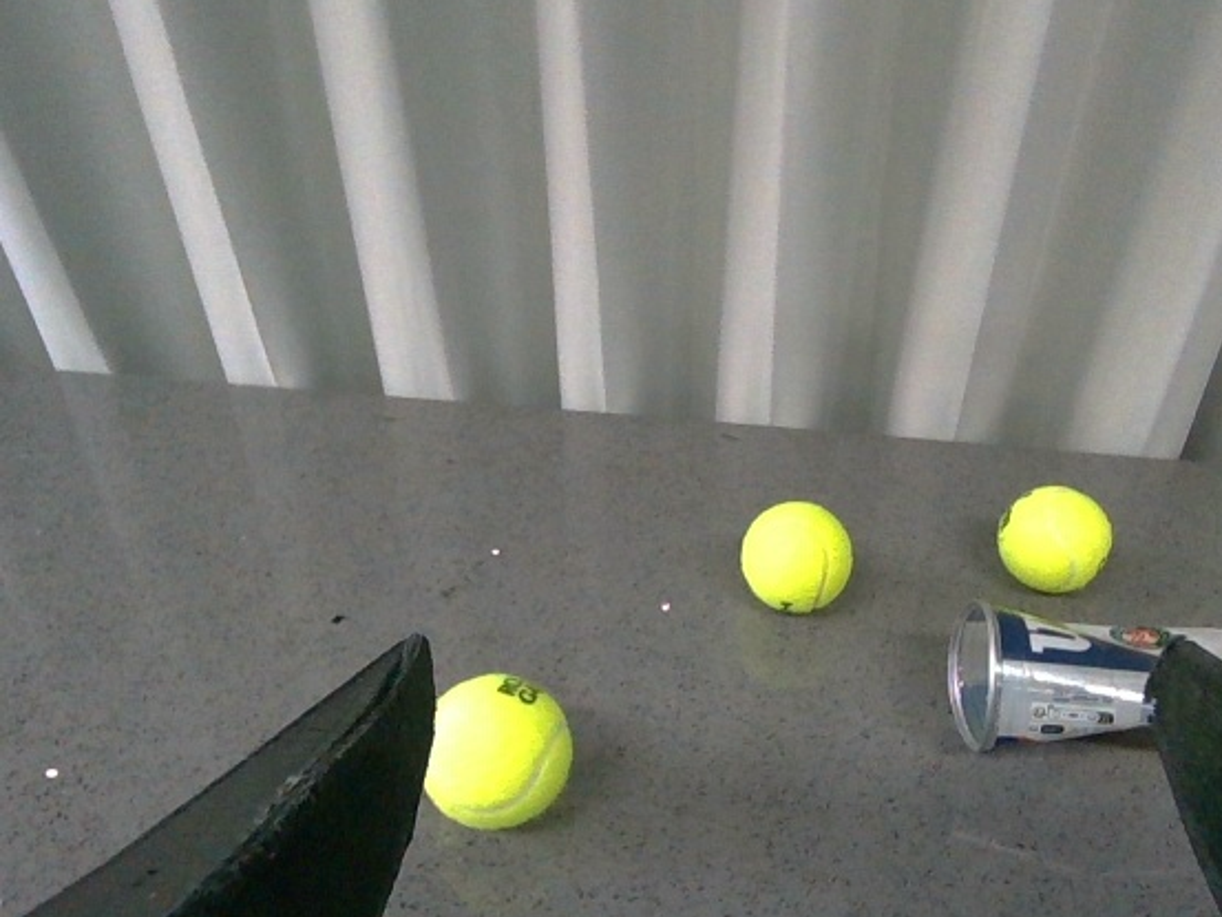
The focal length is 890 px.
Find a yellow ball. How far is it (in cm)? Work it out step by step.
Position in the image: (498, 763)
Endpoints: (489, 828), (513, 677)
Size in the image = √((513 - 489)² + (828 - 677)²) = 153 px
Real size ≈ 6.3 cm
Distance from the camera = focal length · real size / size in the image = 890 · 6.3 / 153 = 36.6 cm
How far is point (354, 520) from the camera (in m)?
0.598
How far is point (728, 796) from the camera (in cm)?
42.0
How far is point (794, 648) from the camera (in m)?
0.514
